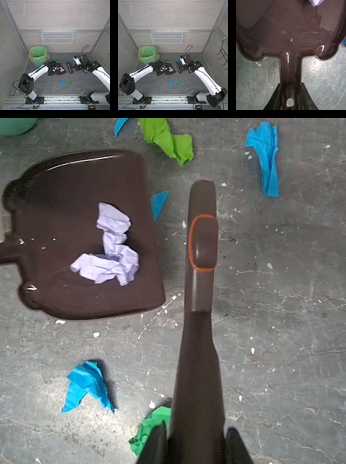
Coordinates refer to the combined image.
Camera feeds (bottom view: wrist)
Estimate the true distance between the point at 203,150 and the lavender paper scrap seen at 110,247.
0.195 m
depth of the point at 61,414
0.353 m
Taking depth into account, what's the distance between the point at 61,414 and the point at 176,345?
0.168 m
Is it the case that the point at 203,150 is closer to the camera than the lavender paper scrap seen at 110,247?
no
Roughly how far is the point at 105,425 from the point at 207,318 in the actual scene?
0.268 m
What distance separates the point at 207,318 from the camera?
0.142 m
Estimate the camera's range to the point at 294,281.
0.329 m
